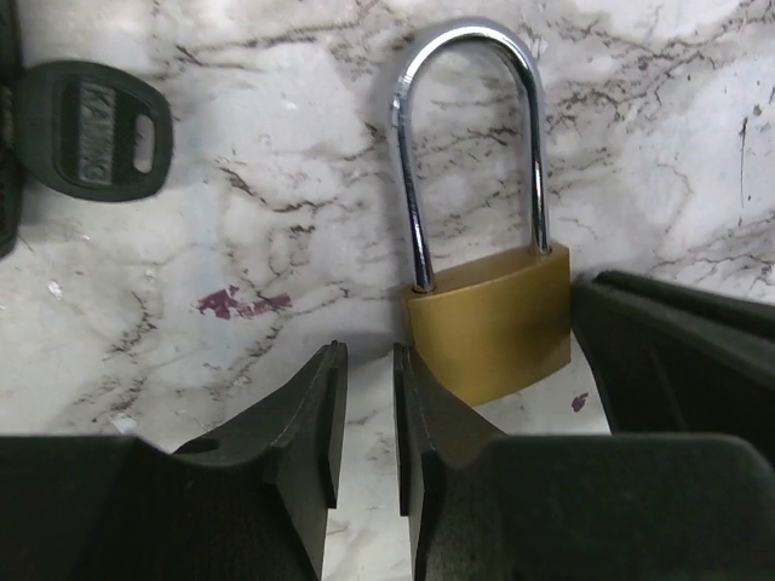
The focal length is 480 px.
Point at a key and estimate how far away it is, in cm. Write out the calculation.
Location: (79, 111)
Edges: (93, 63), (93, 200)
Apparent size = 200 − 63 = 137 px
Actual size ≈ 2.6 cm
Distance = focal length × actual size / apparent size = 480 × 2.6 / 137 = 9.1 cm
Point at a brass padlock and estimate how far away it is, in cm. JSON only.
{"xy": [488, 321], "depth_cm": 14.7}
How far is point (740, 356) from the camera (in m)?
0.112
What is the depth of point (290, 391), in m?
0.103
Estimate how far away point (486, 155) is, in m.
0.143
